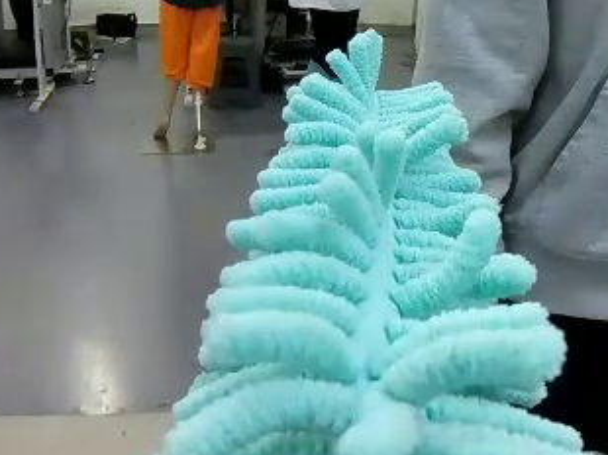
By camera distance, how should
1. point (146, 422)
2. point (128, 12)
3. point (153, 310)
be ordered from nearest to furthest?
point (146, 422), point (153, 310), point (128, 12)

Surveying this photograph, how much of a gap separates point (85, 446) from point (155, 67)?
388.8 centimetres

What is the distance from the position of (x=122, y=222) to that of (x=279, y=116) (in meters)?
1.525

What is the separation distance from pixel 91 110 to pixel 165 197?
1.423 metres

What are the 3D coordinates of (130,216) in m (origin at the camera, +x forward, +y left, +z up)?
(2.966, 0.738, 0.041)

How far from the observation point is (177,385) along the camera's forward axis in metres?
2.003

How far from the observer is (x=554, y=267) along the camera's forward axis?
0.653 meters

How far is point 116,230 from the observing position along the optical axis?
2.869 meters

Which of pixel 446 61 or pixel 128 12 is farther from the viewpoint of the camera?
pixel 128 12

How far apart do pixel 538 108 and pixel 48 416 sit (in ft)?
5.437

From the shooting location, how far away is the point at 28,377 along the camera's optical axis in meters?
1.985

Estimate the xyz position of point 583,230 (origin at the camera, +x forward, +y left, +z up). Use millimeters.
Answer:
(619, -256, -5)

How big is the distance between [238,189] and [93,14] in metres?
3.235

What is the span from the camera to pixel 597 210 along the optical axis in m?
0.609

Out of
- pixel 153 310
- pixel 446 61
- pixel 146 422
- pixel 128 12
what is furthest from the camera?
pixel 128 12

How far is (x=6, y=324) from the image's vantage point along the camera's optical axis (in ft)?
7.283

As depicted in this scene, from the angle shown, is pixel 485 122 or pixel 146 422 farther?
pixel 146 422

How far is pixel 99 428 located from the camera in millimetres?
1794

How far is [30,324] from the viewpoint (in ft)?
7.345

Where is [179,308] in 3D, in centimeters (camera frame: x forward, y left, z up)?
(236.7, 42.0, -27.7)

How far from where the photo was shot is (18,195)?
3146 millimetres

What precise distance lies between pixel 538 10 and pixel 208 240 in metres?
2.351

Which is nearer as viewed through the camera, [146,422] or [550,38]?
[550,38]
